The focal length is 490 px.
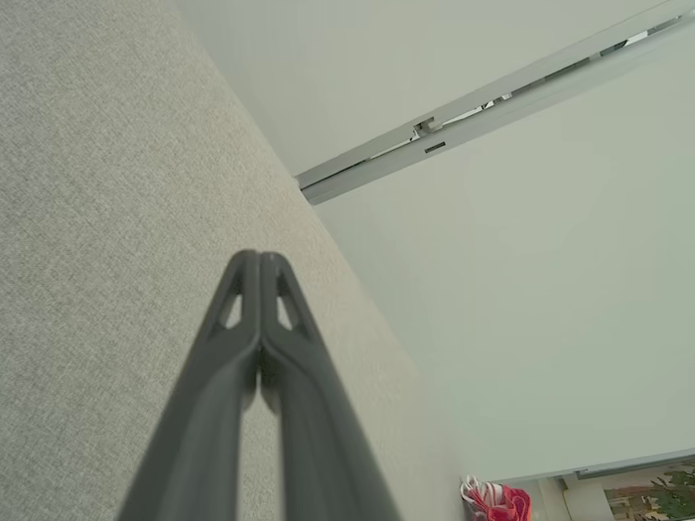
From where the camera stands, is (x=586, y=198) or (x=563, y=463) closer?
(x=586, y=198)

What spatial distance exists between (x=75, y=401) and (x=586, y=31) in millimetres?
828

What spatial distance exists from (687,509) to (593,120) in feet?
13.758

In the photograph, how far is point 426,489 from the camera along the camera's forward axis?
1.728 feet

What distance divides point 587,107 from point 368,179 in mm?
352

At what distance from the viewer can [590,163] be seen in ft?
2.893

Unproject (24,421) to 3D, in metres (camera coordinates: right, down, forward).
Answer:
(-0.121, 0.062, 0.164)

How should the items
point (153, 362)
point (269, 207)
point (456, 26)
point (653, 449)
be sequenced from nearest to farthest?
point (153, 362), point (269, 207), point (456, 26), point (653, 449)

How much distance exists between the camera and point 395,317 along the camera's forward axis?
1101 mm

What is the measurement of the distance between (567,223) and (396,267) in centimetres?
30.7

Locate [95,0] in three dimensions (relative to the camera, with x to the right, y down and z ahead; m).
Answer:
(-0.161, -0.171, 0.282)

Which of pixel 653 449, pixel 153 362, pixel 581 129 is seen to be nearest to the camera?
pixel 153 362

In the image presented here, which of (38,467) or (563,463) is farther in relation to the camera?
(563,463)

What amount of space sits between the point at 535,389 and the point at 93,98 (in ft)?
3.827

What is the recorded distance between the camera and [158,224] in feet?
0.859

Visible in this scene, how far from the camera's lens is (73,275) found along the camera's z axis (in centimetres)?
19.9

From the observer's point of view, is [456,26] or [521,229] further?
[521,229]

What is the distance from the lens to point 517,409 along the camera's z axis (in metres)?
1.243

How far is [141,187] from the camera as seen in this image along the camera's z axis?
0.850ft

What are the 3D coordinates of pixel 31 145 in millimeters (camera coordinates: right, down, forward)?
(-145, -54, 197)

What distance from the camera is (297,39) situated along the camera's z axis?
2.455ft

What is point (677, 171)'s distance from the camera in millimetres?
884

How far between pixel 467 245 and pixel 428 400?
40.1 centimetres
